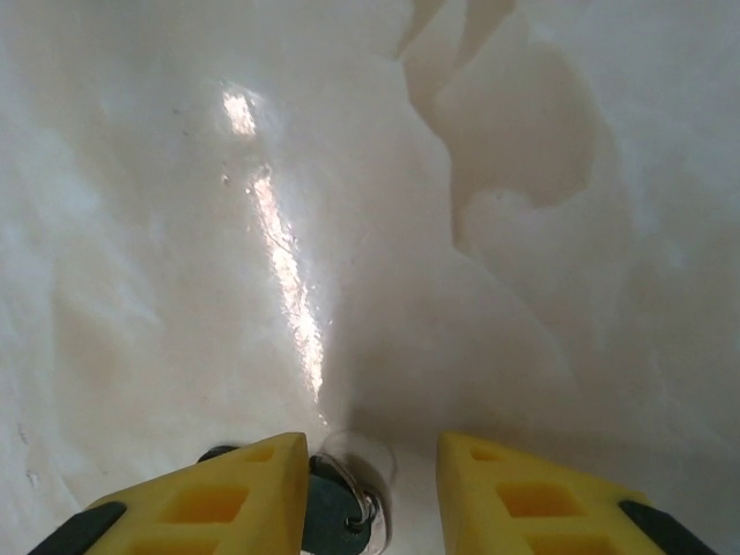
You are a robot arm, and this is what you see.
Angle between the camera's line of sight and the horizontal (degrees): 68
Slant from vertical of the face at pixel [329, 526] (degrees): 76
